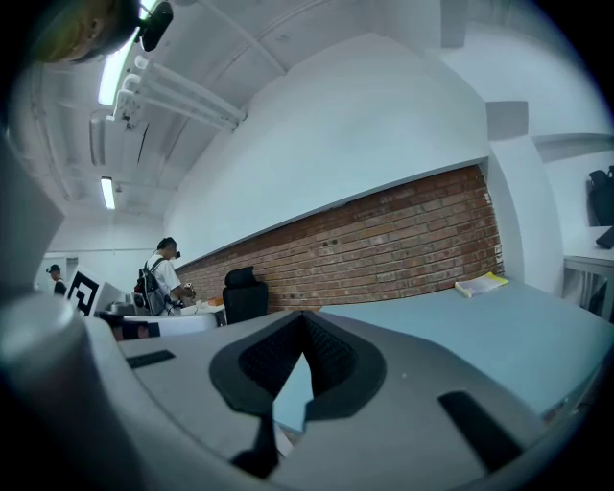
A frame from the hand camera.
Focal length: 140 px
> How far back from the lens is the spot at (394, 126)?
637 mm
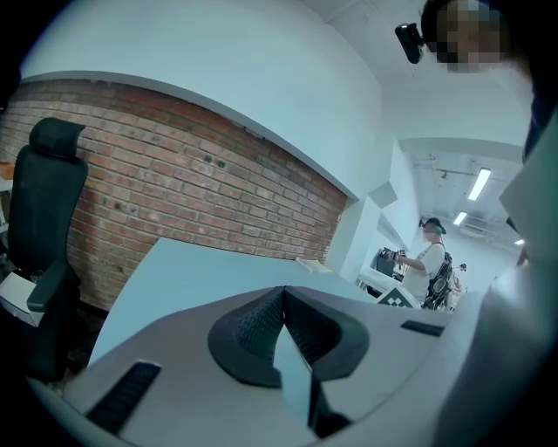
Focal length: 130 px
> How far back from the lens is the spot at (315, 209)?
994 mm
